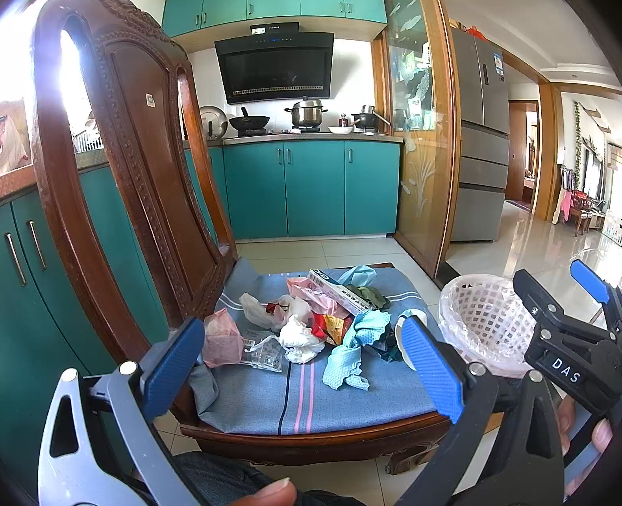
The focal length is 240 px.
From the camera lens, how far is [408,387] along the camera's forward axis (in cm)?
28.0

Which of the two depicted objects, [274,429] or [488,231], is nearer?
[274,429]

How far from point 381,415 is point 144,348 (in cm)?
27.9

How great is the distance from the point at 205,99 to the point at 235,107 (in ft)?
1.03

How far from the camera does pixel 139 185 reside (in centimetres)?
22.5

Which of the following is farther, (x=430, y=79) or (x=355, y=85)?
(x=355, y=85)

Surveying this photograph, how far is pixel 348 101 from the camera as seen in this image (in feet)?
5.99

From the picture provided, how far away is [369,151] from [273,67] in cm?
102.2

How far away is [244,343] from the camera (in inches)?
13.13

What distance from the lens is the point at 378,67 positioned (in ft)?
5.34

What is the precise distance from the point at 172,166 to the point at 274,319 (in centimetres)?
29.4

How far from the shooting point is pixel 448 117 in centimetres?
95.7

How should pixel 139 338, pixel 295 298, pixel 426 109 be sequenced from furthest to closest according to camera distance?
pixel 426 109 → pixel 295 298 → pixel 139 338

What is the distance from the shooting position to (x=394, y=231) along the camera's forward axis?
72.74 inches

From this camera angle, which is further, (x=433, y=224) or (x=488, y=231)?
(x=488, y=231)

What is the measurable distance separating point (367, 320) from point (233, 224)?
155.2cm

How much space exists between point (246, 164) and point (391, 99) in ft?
4.21

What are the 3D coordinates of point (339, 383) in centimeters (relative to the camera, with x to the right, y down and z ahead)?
(4.0, 17.5, 29.1)

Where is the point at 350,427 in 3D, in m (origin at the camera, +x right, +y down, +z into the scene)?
(0.049, 0.208, 0.232)

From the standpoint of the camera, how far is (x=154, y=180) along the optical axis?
0.26m

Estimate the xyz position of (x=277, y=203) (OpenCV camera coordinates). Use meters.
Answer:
(-0.236, -0.350, 1.666)

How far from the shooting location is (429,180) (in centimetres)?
128.1

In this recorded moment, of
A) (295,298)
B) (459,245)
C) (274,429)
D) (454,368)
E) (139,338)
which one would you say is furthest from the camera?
(459,245)
